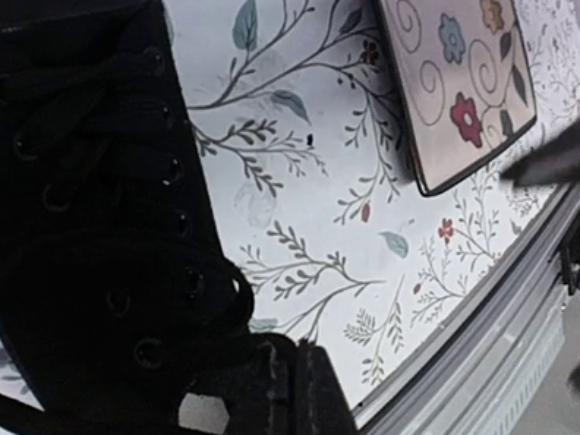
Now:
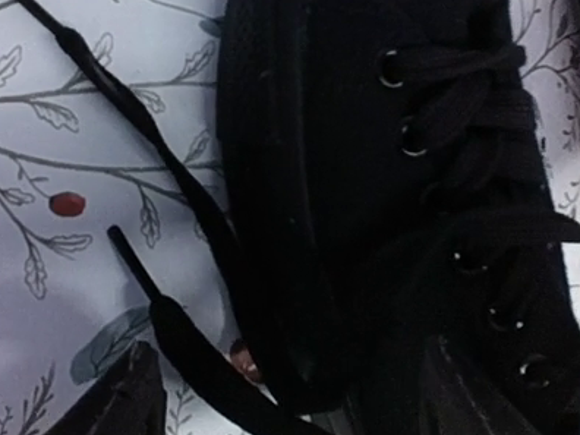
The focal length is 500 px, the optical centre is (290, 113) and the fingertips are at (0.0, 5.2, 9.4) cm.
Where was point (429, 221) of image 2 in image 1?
[44, 214]
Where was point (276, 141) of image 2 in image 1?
out of view
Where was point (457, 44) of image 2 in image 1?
[68, 63]
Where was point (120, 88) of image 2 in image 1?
out of view
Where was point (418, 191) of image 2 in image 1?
[40, 189]
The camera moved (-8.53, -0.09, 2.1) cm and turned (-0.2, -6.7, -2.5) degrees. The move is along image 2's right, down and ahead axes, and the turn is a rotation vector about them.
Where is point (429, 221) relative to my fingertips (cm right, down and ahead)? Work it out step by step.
Match in image 1: (44, 214)
Lens distortion: too large to triangulate
Depth ≈ 10.9 cm
Right of the camera ≈ 3.2 cm
Down from the camera ≈ 2.5 cm
From the fingertips = (right, down, depth) − fingertips = (3.2, 2.5, 10.9) − (0.0, 5.2, 9.4) = (3.2, -2.7, 1.5) cm
Between the fingers? no
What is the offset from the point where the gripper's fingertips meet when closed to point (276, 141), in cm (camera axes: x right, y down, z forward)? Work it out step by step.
Match in image 1: out of view, so can't triangulate
Depth ≈ 10.6 cm
Right of the camera = (x − centre x) × depth / focal length = (276 − 290) × 10.6 / 500 = -0.3 cm
Down from the camera = (y − centre y) × depth / focal length = (141 − 113) × 10.6 / 500 = 0.6 cm
From the fingertips = (right, down, depth) − fingertips = (-0.3, 0.6, 10.6) − (0.0, 5.2, 9.4) = (-0.3, -4.6, 1.2) cm
Between the fingers? no
